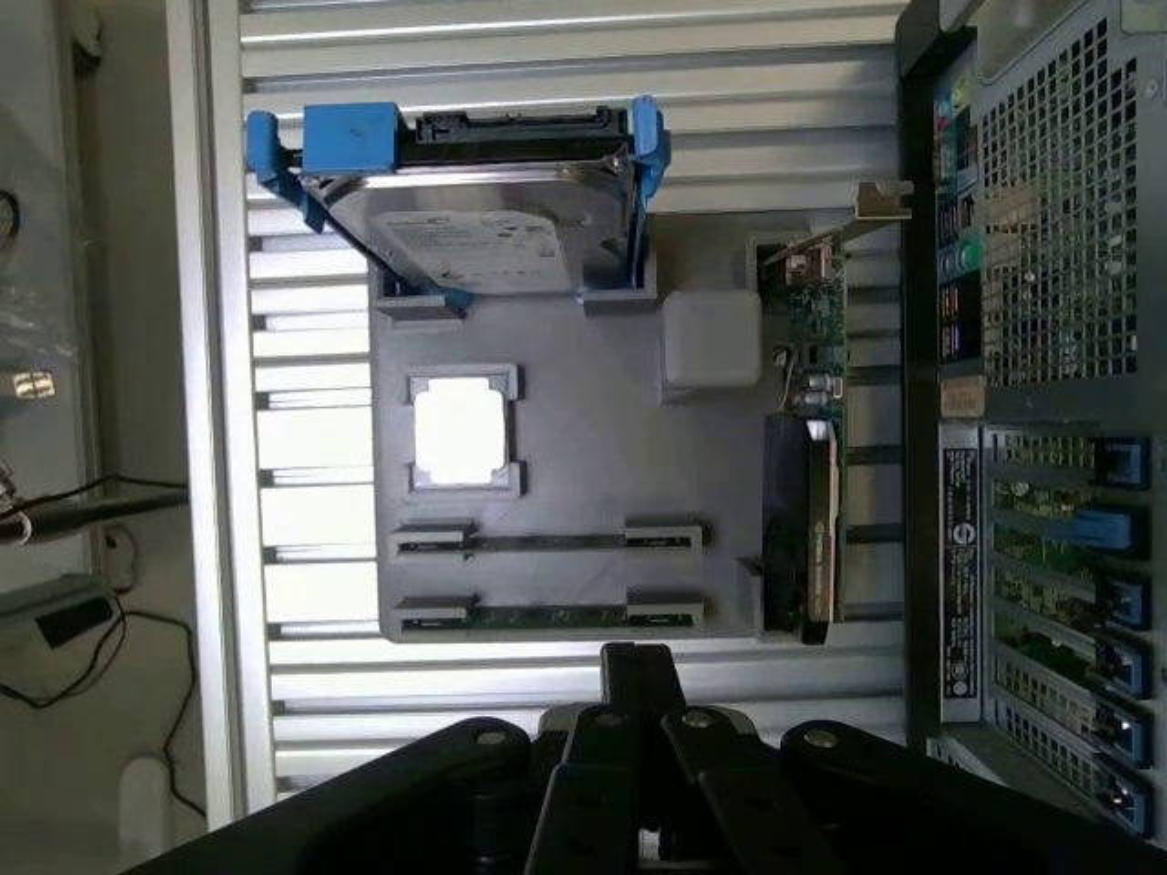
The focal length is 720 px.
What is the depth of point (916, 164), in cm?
33.0
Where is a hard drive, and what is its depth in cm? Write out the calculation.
Location: (513, 205)
Endpoints: (291, 202), (650, 195)
Size in the image = sqrt((650 - 291)**2 + (202 - 195)**2) = 359 px
Physical size ~ 11.2 cm
Distance from the camera = focal length * physical size / size in the image = 720 * 11.2 / 359 = 22.5 cm
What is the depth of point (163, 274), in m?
1.172
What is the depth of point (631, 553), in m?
0.352
